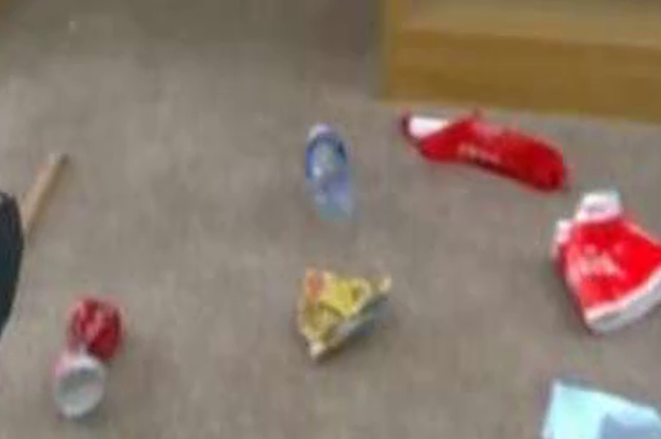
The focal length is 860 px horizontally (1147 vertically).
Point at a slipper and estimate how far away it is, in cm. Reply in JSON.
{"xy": [468, 140], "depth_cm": 110.4}
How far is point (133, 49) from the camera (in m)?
1.338
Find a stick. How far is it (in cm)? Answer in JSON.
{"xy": [47, 179], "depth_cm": 104.8}
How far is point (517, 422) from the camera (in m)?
0.803
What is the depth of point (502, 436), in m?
0.788
